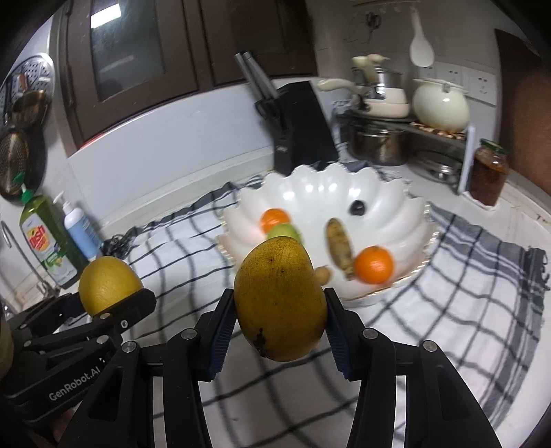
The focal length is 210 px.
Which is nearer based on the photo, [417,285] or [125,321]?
[125,321]

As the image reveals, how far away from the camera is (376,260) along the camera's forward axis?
212 millimetres

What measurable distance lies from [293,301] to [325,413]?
140 mm

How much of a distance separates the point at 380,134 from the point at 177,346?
0.582 meters

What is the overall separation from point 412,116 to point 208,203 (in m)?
0.594

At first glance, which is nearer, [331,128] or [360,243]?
[360,243]

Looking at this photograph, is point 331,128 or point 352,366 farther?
point 331,128

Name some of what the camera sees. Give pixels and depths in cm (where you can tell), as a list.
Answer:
- scalloped white bowl (396, 210): 29.2 cm
- cream kettle (441, 105)
- blue pump bottle (81, 229)
- white checked cloth (482, 310)
- black knife block (303, 128): 44.5 cm
- green dish-soap bottle (47, 241)

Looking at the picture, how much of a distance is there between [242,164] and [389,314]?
480 millimetres

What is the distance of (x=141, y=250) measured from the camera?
0.366 m

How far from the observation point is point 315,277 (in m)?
0.111

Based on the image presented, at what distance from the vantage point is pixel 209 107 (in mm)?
422

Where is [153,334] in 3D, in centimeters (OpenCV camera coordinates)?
(-16.4, 12.8, 22.1)

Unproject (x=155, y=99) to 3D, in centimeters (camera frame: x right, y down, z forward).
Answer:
(-31.2, -34.8, 38.6)

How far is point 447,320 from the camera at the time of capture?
6.89 inches

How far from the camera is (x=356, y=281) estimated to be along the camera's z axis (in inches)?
9.38

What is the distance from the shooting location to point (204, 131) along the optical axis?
44.8 cm

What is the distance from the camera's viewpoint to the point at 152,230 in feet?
1.349
